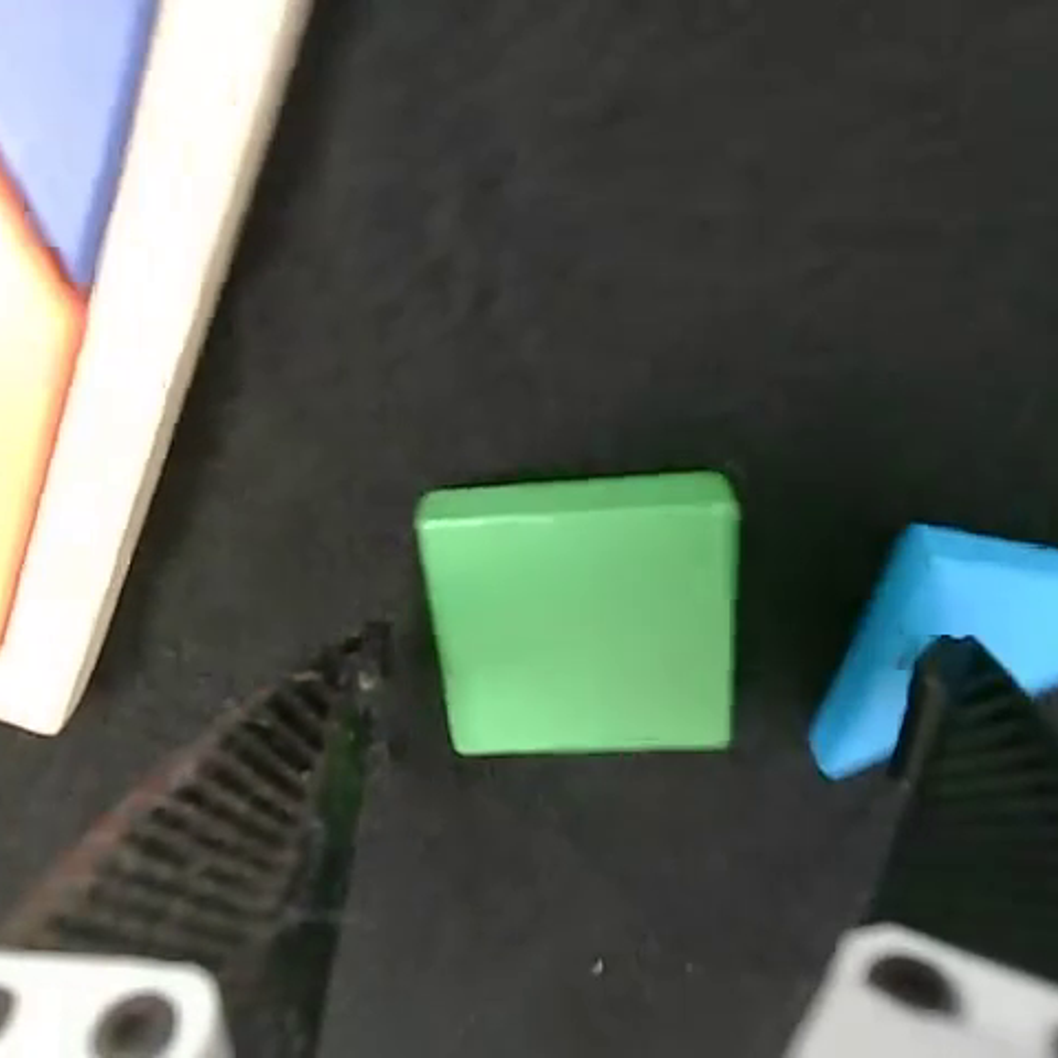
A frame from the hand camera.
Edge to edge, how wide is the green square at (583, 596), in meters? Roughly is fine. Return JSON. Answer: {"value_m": 0.04}
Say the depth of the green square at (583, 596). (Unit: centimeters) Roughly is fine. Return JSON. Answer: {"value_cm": 12}
